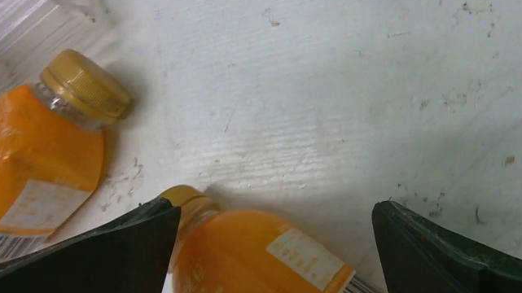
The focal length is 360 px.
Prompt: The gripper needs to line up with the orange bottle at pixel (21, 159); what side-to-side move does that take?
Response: left by 4.6 inches

